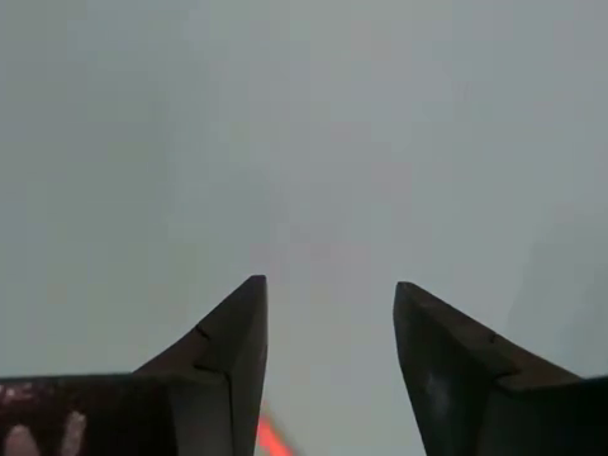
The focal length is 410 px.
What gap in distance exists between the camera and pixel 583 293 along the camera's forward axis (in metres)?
0.24

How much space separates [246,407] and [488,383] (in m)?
0.04

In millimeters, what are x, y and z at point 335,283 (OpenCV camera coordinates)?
(15, 27, 199)

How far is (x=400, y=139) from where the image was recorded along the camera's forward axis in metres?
0.19

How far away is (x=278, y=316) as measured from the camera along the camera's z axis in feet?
0.65

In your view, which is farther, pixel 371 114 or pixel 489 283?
pixel 489 283

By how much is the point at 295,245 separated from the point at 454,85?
102mm

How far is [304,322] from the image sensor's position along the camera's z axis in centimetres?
20.1

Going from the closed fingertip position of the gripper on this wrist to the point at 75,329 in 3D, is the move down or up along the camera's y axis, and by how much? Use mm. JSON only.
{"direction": "down", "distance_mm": 26}

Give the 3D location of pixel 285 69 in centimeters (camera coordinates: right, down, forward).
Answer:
(-0.8, -6.5, 16.7)

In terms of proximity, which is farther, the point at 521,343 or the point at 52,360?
the point at 521,343

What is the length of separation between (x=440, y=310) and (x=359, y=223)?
0.11 metres

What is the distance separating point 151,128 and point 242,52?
4.7 centimetres

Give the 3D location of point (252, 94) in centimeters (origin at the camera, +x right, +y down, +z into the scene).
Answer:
(-2.1, -5.5, 16.7)

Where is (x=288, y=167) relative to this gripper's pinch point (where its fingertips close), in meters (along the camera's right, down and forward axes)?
(-0.015, -0.045, 0.069)

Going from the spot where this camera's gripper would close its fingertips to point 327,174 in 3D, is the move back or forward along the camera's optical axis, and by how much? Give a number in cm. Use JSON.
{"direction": "forward", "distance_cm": 7.4}

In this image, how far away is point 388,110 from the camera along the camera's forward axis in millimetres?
182

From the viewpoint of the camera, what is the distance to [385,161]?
0.19m

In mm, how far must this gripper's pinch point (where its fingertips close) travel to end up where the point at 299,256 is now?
82

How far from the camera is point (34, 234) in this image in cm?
16.1

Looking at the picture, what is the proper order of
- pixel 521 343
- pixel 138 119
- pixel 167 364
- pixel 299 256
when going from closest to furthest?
pixel 167 364 → pixel 138 119 → pixel 299 256 → pixel 521 343

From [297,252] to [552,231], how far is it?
5.53 inches

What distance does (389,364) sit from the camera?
0.720ft

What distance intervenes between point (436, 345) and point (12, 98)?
0.17 meters

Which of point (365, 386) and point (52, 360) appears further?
point (365, 386)

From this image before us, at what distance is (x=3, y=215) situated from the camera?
6.16 inches

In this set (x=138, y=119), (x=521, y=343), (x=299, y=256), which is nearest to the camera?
(x=138, y=119)
